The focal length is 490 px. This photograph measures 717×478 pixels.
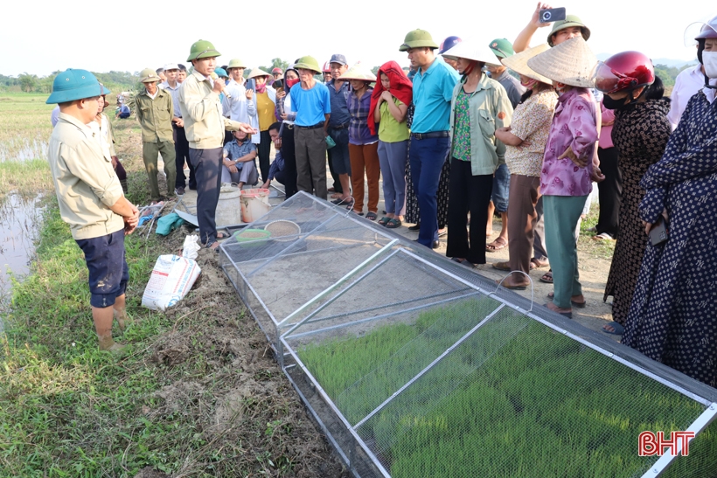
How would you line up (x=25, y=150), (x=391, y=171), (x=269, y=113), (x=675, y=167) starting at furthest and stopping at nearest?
1. (x=25, y=150)
2. (x=269, y=113)
3. (x=391, y=171)
4. (x=675, y=167)

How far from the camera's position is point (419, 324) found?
2848mm

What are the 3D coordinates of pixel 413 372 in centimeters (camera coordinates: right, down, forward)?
(27, 67, 246)

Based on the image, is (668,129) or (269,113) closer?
(668,129)

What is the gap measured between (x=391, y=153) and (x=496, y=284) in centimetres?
351

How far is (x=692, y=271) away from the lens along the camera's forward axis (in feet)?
8.06

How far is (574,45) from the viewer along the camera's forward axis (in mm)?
3459

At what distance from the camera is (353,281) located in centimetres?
316

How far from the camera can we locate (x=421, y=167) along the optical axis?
519 cm

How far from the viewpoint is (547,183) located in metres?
3.63

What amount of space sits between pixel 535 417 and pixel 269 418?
60.0 inches

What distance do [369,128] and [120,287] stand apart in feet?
12.3

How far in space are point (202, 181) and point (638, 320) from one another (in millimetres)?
4378

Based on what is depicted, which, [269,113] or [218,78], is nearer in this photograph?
[218,78]

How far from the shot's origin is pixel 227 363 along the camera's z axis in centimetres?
349

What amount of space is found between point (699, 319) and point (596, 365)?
0.81 m

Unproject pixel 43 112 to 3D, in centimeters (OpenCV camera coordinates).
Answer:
(-1785, -718, 2780)

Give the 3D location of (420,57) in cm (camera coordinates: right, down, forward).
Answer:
(64, -189, 510)

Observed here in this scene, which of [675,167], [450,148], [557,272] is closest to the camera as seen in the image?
[675,167]

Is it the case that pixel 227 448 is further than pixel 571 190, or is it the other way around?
pixel 571 190

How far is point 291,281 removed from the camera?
13.0 feet

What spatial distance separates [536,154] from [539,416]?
97.1 inches

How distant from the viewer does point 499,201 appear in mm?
5539
